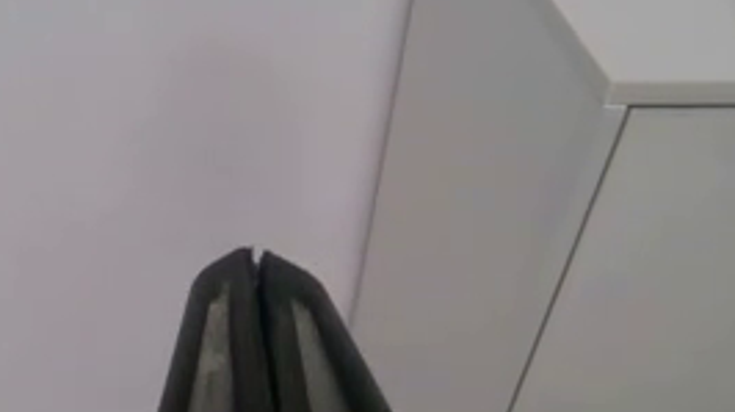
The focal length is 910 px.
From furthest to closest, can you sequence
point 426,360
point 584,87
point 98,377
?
1. point 98,377
2. point 426,360
3. point 584,87

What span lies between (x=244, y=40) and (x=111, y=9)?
0.08 m

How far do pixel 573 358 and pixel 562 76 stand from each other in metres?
0.12

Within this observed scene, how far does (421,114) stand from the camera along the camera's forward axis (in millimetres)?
516

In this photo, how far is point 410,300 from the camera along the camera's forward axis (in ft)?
1.78

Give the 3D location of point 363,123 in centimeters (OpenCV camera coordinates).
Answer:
(-0.6, -5.2, 58.9)

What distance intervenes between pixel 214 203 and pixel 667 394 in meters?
0.31

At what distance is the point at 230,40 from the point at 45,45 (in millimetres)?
110

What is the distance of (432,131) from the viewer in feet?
1.62

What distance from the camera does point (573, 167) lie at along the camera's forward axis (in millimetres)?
333

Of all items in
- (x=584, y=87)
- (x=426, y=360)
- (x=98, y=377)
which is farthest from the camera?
(x=98, y=377)

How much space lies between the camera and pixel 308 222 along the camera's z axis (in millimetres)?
628

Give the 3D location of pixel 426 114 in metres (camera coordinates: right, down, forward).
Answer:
(0.028, -0.048, 0.504)

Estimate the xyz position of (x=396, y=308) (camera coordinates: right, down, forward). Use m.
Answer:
(0.016, 0.064, 0.571)

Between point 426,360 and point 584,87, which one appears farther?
point 426,360

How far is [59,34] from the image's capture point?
1.681 feet

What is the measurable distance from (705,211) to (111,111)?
13.67 inches

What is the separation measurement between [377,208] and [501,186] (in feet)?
0.71

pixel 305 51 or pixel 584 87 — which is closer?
pixel 584 87

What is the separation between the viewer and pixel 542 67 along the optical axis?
35.9 centimetres

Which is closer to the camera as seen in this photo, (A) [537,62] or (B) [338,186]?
(A) [537,62]

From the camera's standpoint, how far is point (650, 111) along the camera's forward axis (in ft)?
1.03

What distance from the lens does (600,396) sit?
15.96 inches
